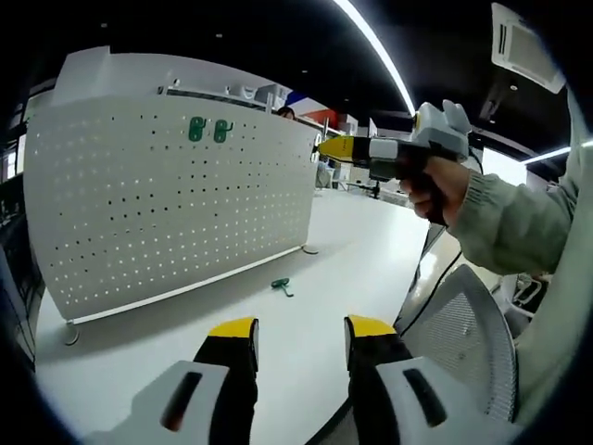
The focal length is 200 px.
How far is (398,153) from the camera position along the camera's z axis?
6.63 inches

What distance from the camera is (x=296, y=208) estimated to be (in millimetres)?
552

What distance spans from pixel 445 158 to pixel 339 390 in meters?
0.317

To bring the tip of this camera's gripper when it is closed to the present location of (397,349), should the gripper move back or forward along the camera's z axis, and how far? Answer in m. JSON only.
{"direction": "back", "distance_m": 0.052}

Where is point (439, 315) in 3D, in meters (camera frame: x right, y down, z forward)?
(0.234, 0.149, 0.240)

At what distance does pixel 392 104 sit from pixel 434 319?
5.078 metres

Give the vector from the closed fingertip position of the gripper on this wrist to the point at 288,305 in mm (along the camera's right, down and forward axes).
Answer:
(-19, 106, 243)

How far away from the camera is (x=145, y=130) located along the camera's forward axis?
0.672ft

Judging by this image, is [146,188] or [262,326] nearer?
[146,188]

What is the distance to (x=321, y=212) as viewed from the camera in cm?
110.2

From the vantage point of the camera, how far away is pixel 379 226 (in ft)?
3.231

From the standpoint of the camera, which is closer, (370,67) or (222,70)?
(222,70)

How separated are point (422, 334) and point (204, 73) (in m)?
3.376

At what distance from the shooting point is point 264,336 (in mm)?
284

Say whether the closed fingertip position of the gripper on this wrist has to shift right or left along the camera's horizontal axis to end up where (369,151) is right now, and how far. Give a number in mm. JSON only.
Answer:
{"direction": "right", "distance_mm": 75}

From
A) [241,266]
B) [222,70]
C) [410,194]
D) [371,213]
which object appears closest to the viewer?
[410,194]

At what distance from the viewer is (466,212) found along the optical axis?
0.478 ft

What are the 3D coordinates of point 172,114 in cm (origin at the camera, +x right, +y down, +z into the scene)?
(-20.4, -18.0, 22.9)

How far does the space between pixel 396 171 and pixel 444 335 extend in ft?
0.846

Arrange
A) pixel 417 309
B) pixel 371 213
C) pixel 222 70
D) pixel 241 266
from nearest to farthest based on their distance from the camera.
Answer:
pixel 417 309 → pixel 241 266 → pixel 371 213 → pixel 222 70

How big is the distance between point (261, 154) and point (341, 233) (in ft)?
1.703

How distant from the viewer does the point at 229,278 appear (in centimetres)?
42.3

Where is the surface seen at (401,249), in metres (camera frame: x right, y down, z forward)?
(0.410, 0.094, 0.709)

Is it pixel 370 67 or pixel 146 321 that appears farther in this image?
pixel 370 67

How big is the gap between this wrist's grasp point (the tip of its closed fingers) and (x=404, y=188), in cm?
18.5

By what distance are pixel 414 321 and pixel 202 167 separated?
18.87 inches

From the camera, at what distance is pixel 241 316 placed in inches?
12.53
